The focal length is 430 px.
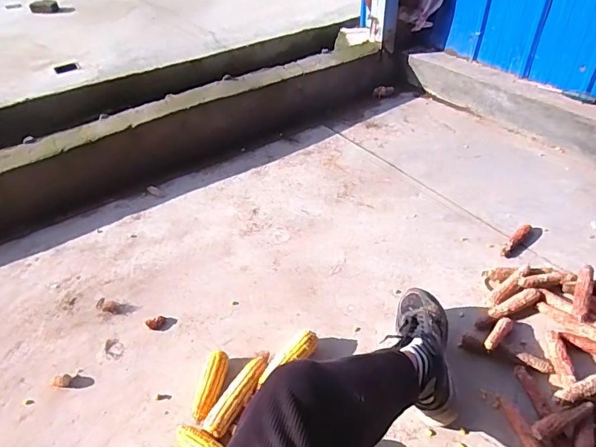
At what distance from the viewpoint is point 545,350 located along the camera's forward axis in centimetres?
88.9

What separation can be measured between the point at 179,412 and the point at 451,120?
1397 millimetres

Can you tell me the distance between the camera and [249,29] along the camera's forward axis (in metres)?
2.405

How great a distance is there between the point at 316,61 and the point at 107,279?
1159 mm

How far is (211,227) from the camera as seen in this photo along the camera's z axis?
124.5cm

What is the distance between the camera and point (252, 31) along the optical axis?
241.5cm

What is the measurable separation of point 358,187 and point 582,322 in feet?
2.295

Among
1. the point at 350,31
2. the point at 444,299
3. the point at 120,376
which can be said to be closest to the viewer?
the point at 120,376

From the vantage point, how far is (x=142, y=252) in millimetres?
1162

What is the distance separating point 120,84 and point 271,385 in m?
1.814

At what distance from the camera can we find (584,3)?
1346mm

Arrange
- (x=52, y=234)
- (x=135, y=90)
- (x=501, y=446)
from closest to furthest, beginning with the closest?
(x=501, y=446) < (x=52, y=234) < (x=135, y=90)

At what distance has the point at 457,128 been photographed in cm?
160.6

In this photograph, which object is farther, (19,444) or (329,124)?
(329,124)

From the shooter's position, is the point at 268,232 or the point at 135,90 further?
the point at 135,90

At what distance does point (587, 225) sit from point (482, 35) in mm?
900

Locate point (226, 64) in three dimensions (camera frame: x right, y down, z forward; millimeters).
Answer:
(-342, -764, 2050)

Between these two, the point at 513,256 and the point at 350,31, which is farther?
the point at 350,31

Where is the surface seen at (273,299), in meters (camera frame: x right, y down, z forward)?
(-0.060, 0.184, 1.031)

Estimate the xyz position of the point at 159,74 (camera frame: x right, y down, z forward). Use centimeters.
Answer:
(-62.1, -66.8, 191.3)

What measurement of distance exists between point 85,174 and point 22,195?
0.181m

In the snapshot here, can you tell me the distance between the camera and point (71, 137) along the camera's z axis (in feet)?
4.284

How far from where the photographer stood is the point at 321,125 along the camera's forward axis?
1680mm
